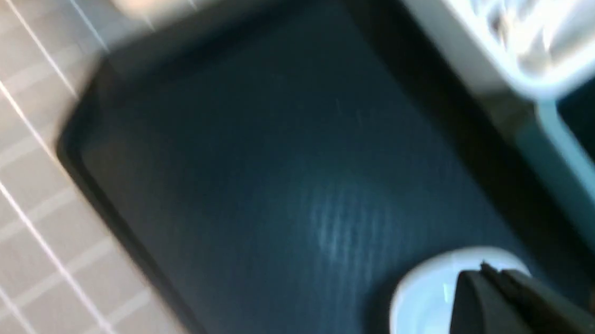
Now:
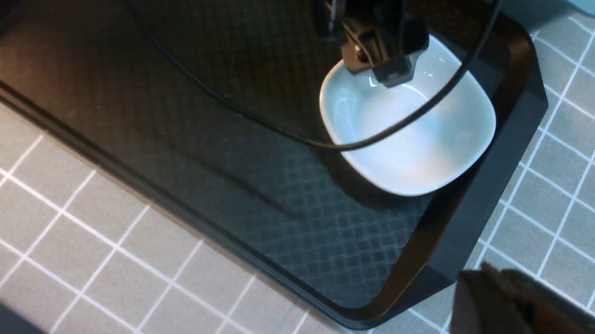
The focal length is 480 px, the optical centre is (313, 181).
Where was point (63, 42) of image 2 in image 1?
[164, 154]
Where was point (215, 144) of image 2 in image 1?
[273, 306]
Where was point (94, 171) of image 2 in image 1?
[149, 297]
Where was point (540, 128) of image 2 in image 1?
out of view
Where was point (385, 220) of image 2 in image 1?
out of view
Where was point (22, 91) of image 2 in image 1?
[109, 193]
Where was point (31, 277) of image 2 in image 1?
out of view
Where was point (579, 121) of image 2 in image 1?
out of view
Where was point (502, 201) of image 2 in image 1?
out of view
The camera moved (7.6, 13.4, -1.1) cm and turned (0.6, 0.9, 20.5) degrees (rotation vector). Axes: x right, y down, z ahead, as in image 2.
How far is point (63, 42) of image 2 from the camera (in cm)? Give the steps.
Match in image 1: (164, 154)
Lens distortion: small
Corrected for the turn = (164, 154) rotated by (-0.6, -0.9, -20.5) degrees = (157, 214)
Parallax in y = 214 - 42 = 172 px
Pixels from centre = 214 - 181 = 33 px
Depth = (focal length × move down - pixels from centre × move ahead) / parallax = (480 × 13.4 - 33 × (-1.1)) / 172 = (6432 - (-36.3)) / 172 = 6468.3 / 172 = 37.6 cm
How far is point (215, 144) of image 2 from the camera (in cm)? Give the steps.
Match in image 1: (273, 306)
Lens distortion: small
Corrected for the turn = (273, 306) rotated by (-0.6, -0.9, -20.5) degrees = (313, 319)
Parallax in y = 319 - 144 = 175 px
Pixels from centre = 319 - 181 = 138 px
Depth = (focal length × move down - pixels from centre × move ahead) / parallax = (480 × 13.4 - 138 × (-1.1)) / 175 = (6432 - (-151.8)) / 175 = 6583.8 / 175 = 37.6 cm
